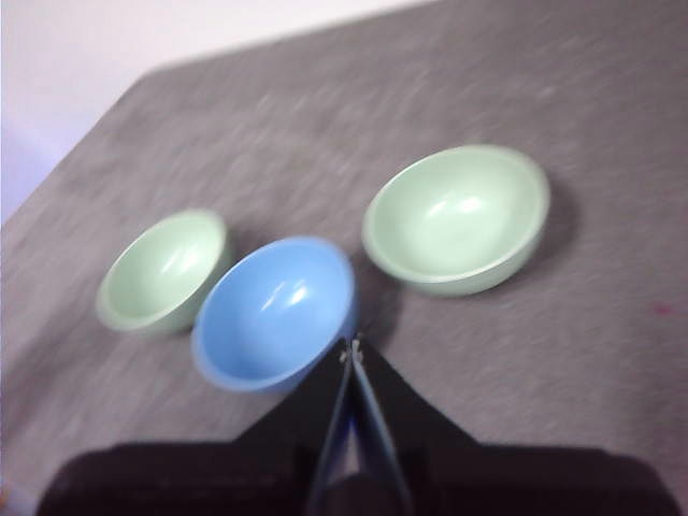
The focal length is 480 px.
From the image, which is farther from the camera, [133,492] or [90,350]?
[90,350]

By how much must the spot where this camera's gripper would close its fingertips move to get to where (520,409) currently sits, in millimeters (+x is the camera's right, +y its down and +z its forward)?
(107, 71, 176)

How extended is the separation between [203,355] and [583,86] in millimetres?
428

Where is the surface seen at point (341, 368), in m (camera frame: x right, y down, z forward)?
(-0.003, 0.025, 0.109)

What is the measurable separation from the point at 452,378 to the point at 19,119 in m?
1.363

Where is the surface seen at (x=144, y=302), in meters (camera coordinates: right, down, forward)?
(-0.210, 0.047, 0.491)

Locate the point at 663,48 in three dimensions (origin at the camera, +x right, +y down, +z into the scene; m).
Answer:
(0.296, -0.198, 0.461)

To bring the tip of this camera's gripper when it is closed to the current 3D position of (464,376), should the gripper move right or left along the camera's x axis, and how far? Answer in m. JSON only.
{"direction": "right", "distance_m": 0.078}

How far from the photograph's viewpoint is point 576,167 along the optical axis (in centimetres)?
41.5

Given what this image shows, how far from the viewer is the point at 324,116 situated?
0.630 m

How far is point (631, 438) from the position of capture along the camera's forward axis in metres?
0.277

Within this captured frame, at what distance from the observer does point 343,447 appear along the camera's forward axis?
0.110m

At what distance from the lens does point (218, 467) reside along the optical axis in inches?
2.15

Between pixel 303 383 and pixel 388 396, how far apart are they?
0.060 feet

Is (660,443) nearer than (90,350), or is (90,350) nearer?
(660,443)

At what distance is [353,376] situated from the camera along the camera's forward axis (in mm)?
110

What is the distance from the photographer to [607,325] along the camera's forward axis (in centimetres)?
32.1

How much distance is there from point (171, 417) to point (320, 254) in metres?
0.191

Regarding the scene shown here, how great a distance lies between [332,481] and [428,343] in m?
0.284

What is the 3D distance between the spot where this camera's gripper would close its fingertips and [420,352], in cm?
24.1

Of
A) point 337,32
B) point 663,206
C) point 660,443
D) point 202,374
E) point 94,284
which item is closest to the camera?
point 660,443

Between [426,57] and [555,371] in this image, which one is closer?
[555,371]

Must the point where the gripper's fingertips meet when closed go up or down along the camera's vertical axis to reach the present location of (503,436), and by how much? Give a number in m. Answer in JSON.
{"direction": "down", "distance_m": 0.087}

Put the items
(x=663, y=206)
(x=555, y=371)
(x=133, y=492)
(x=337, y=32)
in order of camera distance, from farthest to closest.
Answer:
(x=337, y=32) → (x=663, y=206) → (x=555, y=371) → (x=133, y=492)

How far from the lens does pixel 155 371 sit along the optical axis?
460 millimetres

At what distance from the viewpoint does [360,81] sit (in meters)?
0.651

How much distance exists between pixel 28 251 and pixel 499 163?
0.688 meters
